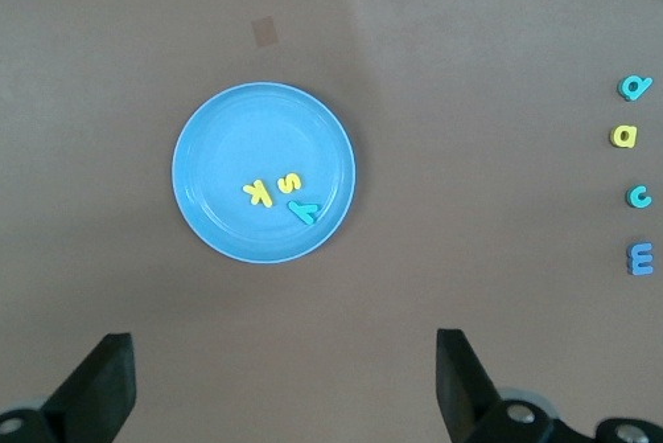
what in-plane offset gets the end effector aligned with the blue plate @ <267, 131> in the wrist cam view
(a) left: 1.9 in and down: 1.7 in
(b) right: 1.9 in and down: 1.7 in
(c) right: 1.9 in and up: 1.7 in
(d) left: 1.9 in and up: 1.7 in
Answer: d
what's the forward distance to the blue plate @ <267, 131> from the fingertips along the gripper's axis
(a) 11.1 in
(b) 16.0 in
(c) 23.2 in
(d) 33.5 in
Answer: b
